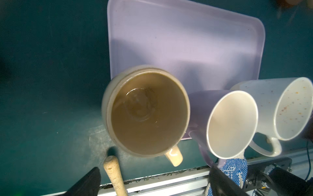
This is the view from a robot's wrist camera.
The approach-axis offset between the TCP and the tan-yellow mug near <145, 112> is 10 cm.
